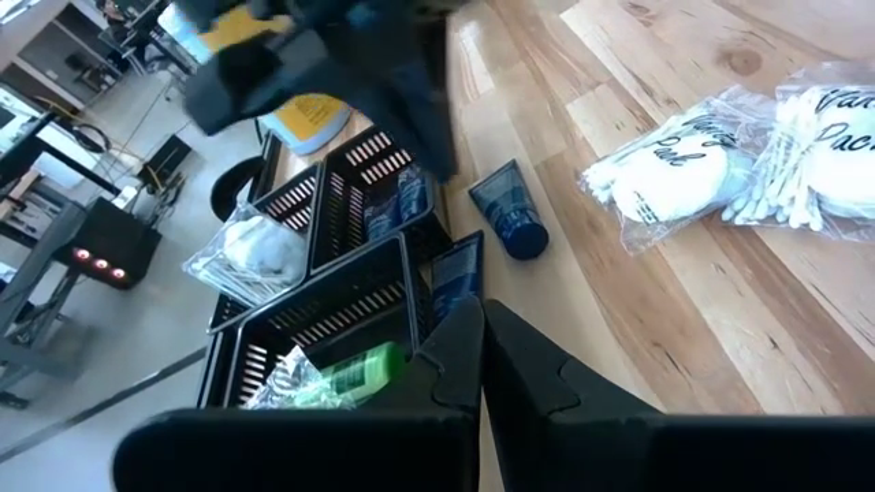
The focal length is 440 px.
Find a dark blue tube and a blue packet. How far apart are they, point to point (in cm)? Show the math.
Dark blue tube: pixel (499, 196), depth ≈ 32.2 cm
Blue packet: pixel (457, 267), depth ≈ 31.3 cm
Offset in the image plane ≈ 6.0 cm
Depth offset = 32.2 - 31.3 = 0.9 cm
Distance = √(offset in the image plane² + depth offset²) = √(6.0² + 0.9²) = 6.1 cm
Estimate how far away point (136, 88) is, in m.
4.84
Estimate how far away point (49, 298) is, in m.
3.15
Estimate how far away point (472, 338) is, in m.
0.08
